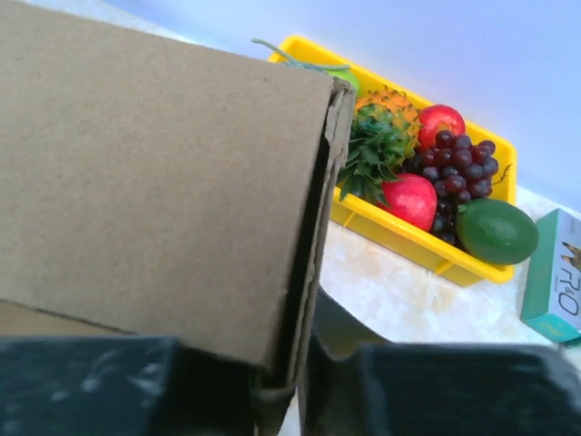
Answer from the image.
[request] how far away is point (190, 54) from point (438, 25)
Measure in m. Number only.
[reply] 0.47
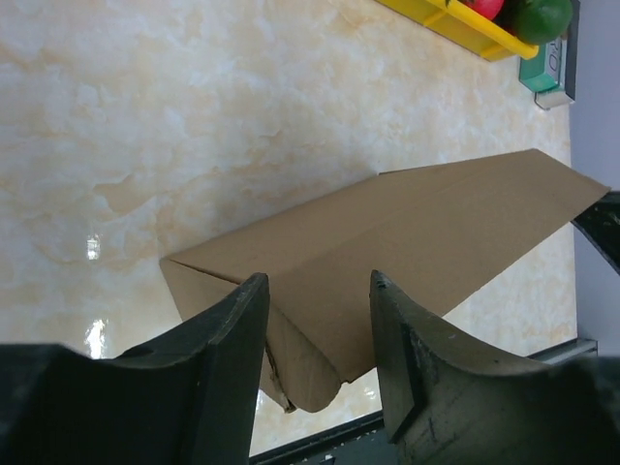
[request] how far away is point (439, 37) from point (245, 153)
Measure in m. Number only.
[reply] 0.35
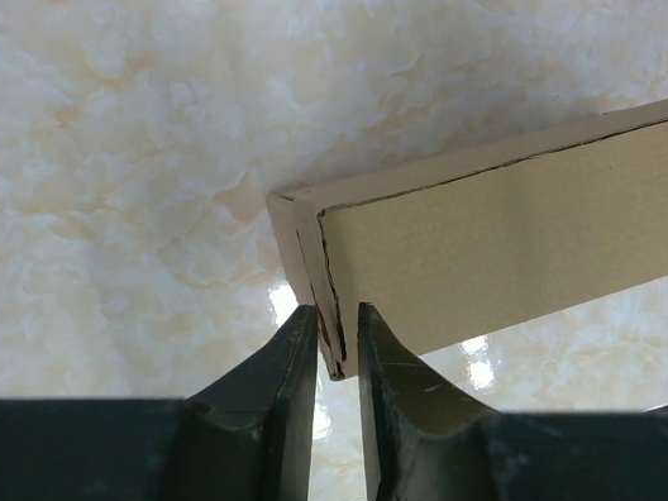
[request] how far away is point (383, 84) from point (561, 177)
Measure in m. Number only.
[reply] 0.21
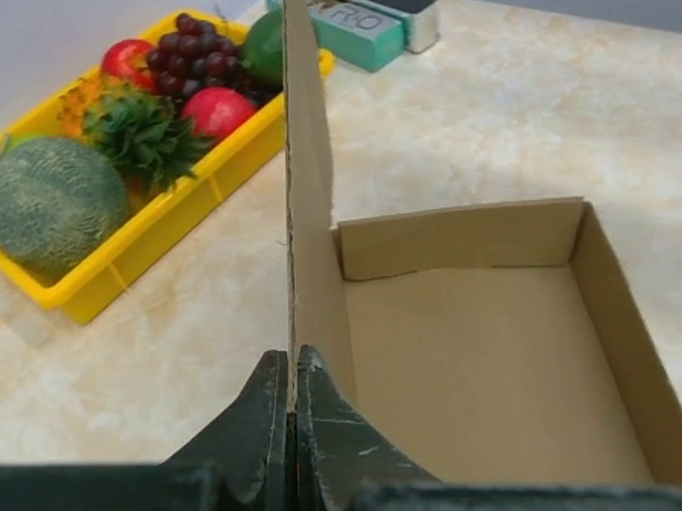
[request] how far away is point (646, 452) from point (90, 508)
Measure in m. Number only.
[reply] 0.42
